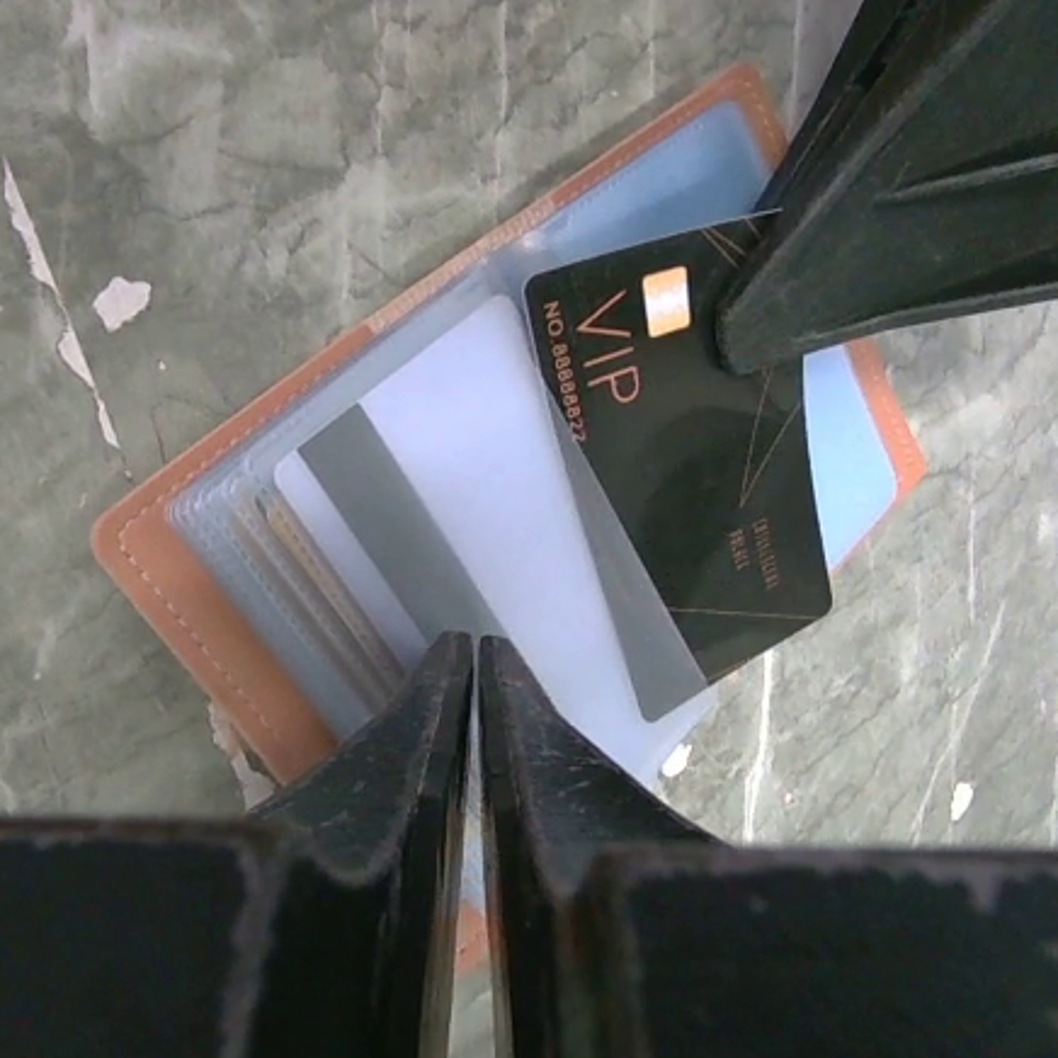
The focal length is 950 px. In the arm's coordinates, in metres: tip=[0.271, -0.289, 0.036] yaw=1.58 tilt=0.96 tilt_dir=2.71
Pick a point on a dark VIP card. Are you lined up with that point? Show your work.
Dark VIP card: pixel (695, 447)
Where the gripper would land if lowered vertically: (415, 636)
Gap right in the picture ≈ 0.048 m
Gap up in the picture ≈ 0.035 m
Picture right, in the arm's axes = (cos(yaw), sin(yaw)) = (cos(1.58), sin(1.58)) = (-0.009, 1.000)
Picture up, in the arm's axes = (-sin(yaw), cos(yaw)) = (-1.000, -0.009)
Move = gap right × picture right + gap up × picture up = 0.048 × (-0.009, 1.000) + 0.035 × (-1.000, -0.009) = (-0.035, 0.048) m
New position = tip + move = (0.271, -0.289) + (-0.035, 0.048) = (0.236, -0.241) m
Length of the move = √((-0.035)² + 0.048²) = 0.059 m
Lined up (within 0.02 m)? 0.059 ≥ 0.02, so no
